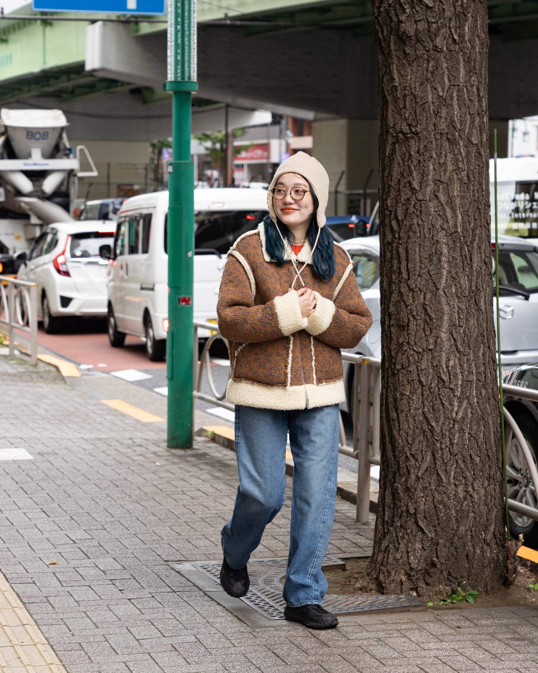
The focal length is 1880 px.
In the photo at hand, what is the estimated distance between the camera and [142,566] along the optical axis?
8742 millimetres

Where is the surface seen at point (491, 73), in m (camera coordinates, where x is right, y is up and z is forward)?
(5.86, 6.93, 49.63)

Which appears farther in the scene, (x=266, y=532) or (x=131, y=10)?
(x=131, y=10)

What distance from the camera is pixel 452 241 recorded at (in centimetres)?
780

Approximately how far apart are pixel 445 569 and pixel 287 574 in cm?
86

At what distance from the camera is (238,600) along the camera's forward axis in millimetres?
7924

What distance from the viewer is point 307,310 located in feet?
23.0

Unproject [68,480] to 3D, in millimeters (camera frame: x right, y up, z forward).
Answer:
(-1266, -910, 11886)

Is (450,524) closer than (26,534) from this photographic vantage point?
Yes

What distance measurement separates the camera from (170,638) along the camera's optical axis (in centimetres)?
704

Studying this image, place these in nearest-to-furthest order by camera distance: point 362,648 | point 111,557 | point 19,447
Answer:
point 362,648 → point 111,557 → point 19,447

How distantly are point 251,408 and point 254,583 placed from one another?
132 centimetres

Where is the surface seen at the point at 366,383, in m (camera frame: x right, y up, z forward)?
(0.55, -0.26, 10.53)

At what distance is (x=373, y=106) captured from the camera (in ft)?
178

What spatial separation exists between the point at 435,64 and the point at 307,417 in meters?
1.61

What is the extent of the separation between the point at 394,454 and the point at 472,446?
0.35 meters

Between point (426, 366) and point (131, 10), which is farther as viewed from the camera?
point (131, 10)

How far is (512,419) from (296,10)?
32.1 meters

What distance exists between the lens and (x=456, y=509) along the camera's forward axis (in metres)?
7.89

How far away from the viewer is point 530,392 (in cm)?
851

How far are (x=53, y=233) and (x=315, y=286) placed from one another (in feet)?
75.9

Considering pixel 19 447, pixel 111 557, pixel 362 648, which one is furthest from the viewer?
pixel 19 447

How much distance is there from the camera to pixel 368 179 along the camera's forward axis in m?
53.4
